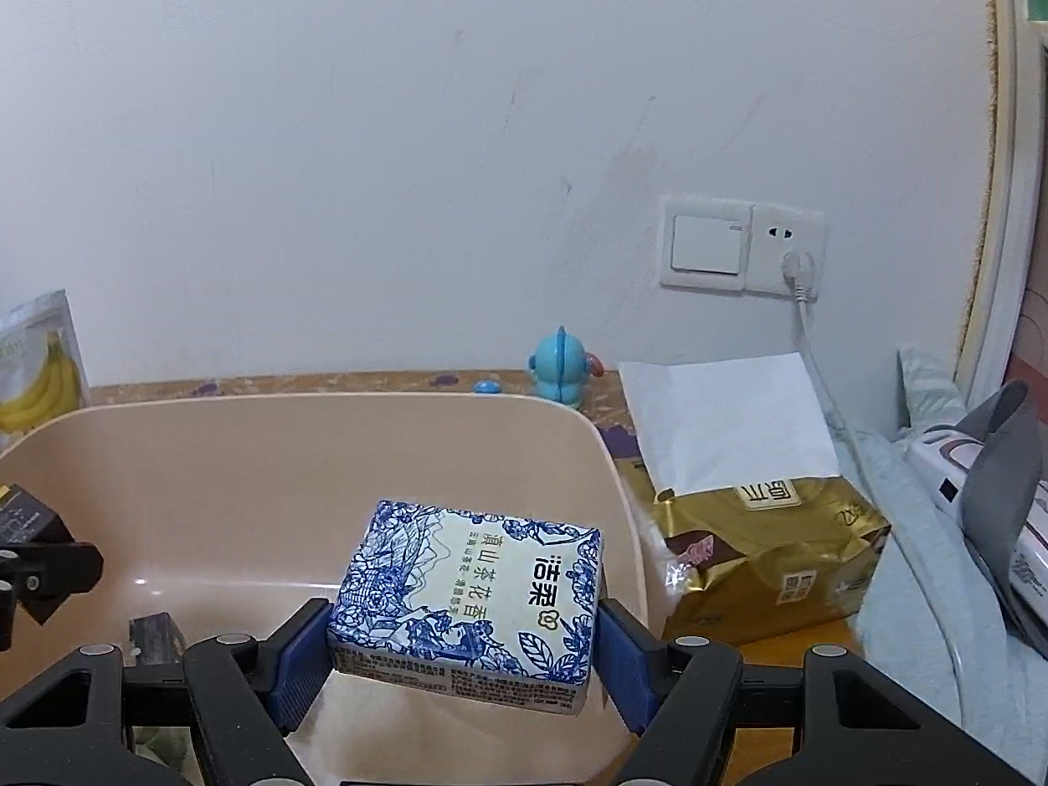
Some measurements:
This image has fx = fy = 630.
Measured across, the blue-patterned soap box near [459, 603] comes to 5.5 centimeters.
The actual distance between the beige bin near [226, 512] and the gold bag near [770, 557] is close to 28.1 centimeters.
When the beige bin near [226, 512] and the gold bag near [770, 557] are compared by distance to the camera, the closer is the gold bag.
